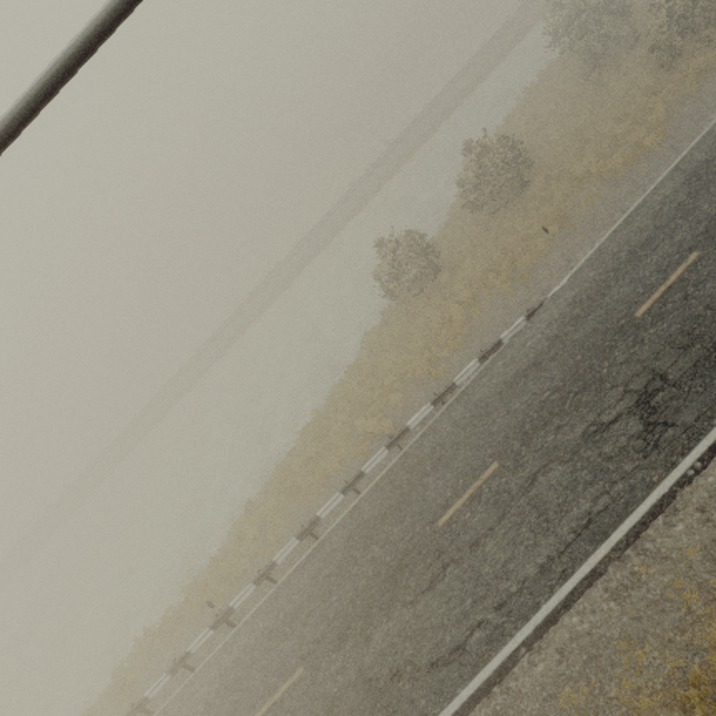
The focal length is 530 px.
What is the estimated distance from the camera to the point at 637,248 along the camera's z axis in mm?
15427

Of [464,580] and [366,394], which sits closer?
[464,580]

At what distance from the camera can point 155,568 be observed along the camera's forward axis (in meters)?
26.8

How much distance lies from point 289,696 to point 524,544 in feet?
24.0

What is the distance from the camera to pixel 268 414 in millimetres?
29189

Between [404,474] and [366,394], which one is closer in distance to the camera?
[404,474]

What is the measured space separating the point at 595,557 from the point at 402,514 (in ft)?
18.7

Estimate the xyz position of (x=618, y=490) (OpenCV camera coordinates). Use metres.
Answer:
(5.37, 2.74, 11.09)

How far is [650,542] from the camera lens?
1016 centimetres

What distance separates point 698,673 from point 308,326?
27893 millimetres

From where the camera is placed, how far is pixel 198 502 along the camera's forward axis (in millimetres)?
28306

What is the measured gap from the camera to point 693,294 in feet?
42.2

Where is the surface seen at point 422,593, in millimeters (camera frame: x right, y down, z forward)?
(1535, 5635, 12840)

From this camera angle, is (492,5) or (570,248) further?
(492,5)

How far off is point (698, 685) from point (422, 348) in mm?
13647

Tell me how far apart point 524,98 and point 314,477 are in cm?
2521

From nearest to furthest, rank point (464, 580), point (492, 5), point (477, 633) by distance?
point (477, 633)
point (464, 580)
point (492, 5)

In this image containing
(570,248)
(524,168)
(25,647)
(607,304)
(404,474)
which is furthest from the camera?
(25,647)

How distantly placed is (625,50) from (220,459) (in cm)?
2907

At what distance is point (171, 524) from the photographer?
2906cm

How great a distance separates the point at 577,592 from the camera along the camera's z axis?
10.5 m
